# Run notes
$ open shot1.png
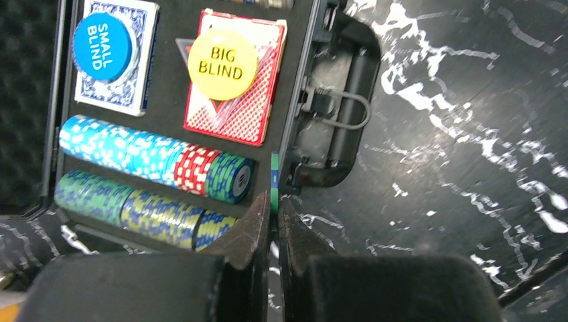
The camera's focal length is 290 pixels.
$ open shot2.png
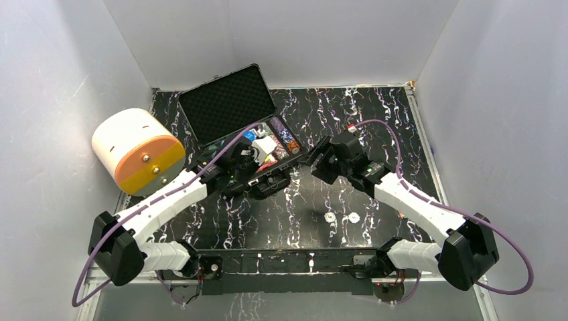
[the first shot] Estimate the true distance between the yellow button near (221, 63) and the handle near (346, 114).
0.106 m
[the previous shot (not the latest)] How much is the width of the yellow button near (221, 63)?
0.051 m
